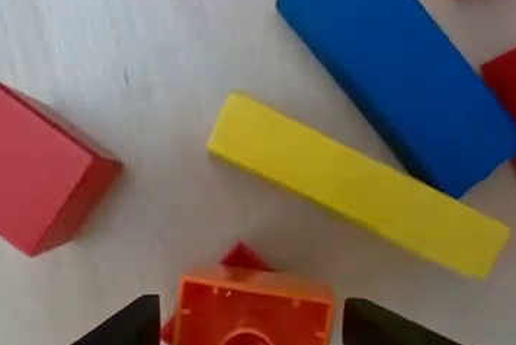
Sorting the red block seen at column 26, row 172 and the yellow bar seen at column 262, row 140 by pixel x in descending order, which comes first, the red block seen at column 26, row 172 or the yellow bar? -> the yellow bar
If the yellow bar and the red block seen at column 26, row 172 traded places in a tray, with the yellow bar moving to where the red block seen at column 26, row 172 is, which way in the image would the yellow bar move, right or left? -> left
